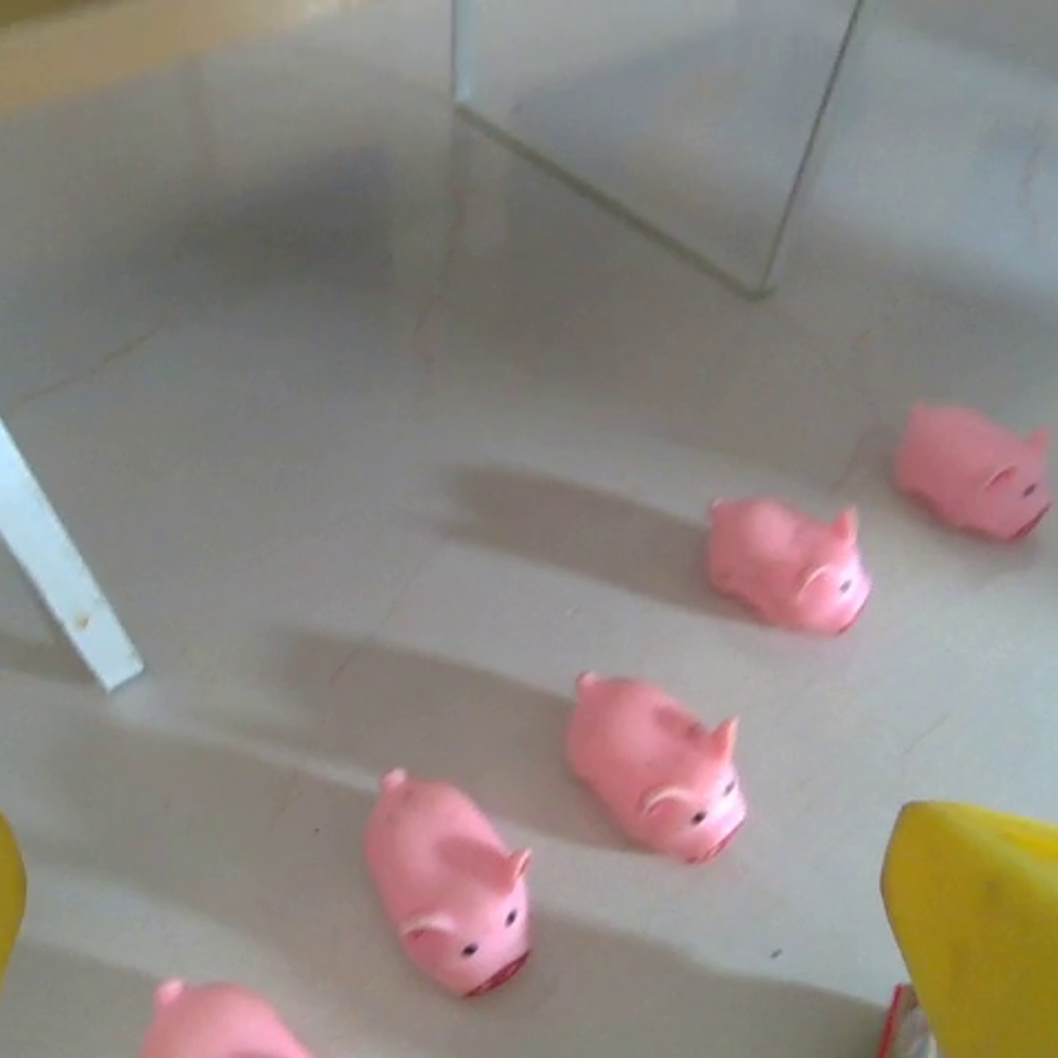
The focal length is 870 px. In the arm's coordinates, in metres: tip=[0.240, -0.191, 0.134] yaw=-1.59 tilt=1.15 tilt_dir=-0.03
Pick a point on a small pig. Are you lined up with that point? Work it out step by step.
Small pig: at (450, 887)
Spot straight below the gripper: (445, 1053)
Error right in the image ≈ 0.001 m
Error up in the image ≈ 0.027 m
Image right, in the arm's axes = (cos(yaw), sin(yaw)) = (cos(-1.59), sin(-1.59)) = (-0.019, -1.000)
Image up, in the arm's axes = (-sin(yaw), cos(yaw)) = (1.000, -0.019)
Move = error right · image right + error up · image up = 0.001 · (-0.019, -1.000) + 0.027 · (1.000, -0.019) = (0.027, -0.002) m
Goal = tip + move = (0.240, -0.191) + (0.027, -0.002) = (0.267, -0.193) m
Length of the move = √(0.027² + (-0.002)²) = 0.027 m
Lined up (within 0.02 m)? 0.027 ≥ 0.02, so no
